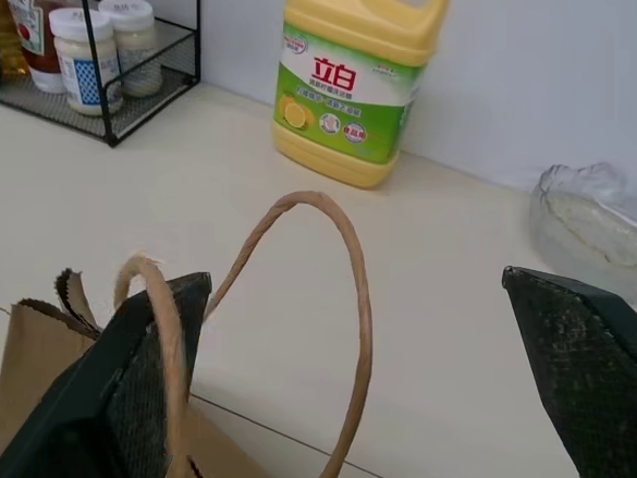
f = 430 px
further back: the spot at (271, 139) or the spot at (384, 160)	The spot at (271, 139).
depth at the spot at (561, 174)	49.9 centimeters.
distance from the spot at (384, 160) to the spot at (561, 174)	21.3 centimeters.
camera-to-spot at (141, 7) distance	49.0 centimeters.
